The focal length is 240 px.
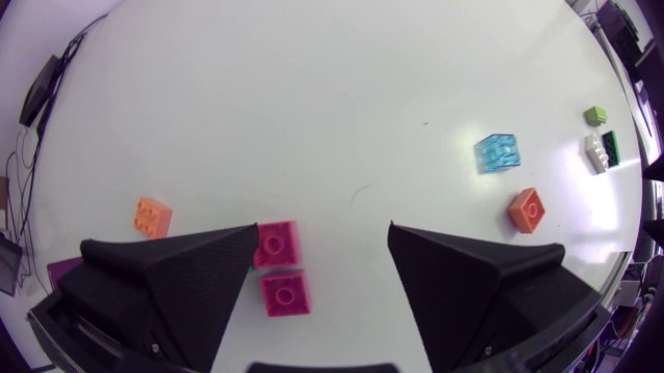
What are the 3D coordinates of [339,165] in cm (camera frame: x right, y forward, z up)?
(1.5, 18.8, 0.3)

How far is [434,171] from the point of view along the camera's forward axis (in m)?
0.183

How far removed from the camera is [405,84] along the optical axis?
0.202m

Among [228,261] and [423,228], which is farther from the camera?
[423,228]

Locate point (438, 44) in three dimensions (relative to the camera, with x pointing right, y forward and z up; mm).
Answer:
(131, 213, 139)

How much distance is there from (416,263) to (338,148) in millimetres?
122

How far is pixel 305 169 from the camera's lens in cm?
18.9

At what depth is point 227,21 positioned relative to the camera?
0.767 feet

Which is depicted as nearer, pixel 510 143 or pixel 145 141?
pixel 510 143

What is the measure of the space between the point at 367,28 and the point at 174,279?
264 mm

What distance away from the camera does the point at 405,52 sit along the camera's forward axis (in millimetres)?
211

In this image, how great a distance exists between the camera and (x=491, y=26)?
0.221 m

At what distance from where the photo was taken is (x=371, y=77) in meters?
0.205

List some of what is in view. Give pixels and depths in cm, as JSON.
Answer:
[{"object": "blue brick", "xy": [497, 151], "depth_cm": 16.6}, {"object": "pale orange brick", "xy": [151, 217], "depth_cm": 16.3}]

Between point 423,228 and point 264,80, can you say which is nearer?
point 423,228

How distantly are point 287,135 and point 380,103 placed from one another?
8.6 cm

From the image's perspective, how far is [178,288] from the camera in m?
0.053

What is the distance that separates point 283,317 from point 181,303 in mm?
138
